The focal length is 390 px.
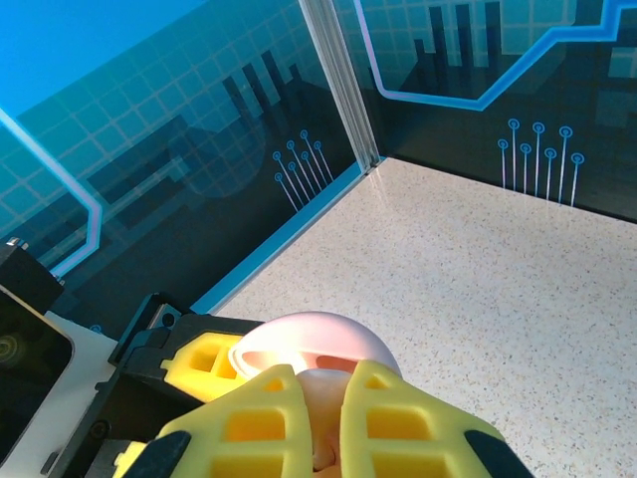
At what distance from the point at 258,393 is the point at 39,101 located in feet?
1.968

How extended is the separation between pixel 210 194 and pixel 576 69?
1.888ft

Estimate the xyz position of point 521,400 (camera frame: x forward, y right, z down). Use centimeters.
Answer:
(43.5, 22.7, 17.8)

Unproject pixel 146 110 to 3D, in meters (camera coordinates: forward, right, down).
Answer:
(0.590, -0.264, -0.203)

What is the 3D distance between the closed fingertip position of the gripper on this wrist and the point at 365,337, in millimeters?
16

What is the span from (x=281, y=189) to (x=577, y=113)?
1.684 feet

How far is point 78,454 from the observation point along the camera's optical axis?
0.399ft

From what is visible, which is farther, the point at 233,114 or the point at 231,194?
the point at 231,194

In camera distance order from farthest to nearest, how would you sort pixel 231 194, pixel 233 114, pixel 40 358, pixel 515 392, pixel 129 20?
1. pixel 231 194
2. pixel 233 114
3. pixel 129 20
4. pixel 515 392
5. pixel 40 358

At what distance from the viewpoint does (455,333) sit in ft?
1.701

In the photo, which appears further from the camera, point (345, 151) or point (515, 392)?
point (345, 151)

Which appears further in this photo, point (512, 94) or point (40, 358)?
point (512, 94)

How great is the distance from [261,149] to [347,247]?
24.7cm

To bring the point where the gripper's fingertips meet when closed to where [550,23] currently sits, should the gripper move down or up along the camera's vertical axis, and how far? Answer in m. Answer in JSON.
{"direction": "up", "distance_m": 0.293}

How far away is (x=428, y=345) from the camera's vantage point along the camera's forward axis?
520 millimetres

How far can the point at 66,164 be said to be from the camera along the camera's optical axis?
1.803 feet

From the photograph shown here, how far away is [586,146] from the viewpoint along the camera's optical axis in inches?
20.39

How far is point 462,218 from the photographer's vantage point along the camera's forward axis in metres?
0.654

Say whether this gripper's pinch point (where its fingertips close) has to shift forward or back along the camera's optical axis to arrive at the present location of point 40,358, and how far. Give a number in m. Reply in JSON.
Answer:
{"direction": "forward", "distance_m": 0.037}

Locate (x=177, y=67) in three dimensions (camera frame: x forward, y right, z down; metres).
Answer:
(0.595, -0.219, -0.271)

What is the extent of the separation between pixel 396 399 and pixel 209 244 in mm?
705

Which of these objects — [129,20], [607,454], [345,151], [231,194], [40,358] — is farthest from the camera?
[345,151]

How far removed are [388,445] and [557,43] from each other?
558 millimetres

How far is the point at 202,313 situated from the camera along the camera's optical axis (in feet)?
2.415

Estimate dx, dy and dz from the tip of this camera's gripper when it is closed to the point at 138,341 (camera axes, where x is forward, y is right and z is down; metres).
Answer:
(0.055, -0.070, 0.003)

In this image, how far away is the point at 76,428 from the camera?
13.8 cm

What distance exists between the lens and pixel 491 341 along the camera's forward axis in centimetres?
49.4
